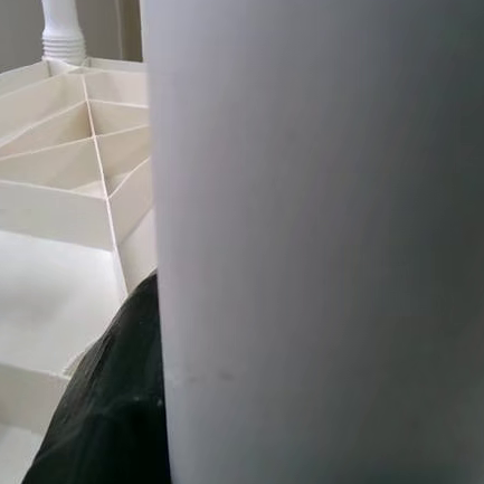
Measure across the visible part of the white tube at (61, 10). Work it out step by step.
Physical size ≈ 3.7 cm
Edges: (44, 12), (76, 10)
Size in the image = √((76 − 44)² + (12 − 10)²) = 32 px
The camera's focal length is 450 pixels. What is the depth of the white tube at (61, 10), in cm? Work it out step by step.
Depth = focal length × physical size ÷ size in the image = 450 × 3.7 ÷ 32 = 52.0 cm
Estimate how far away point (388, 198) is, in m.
0.050
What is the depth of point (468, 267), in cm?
5.2
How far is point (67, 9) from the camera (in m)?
0.533
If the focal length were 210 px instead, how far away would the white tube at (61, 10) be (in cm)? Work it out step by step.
Depth = focal length × physical size ÷ size in the image = 210 × 3.7 ÷ 32 = 24.3 cm
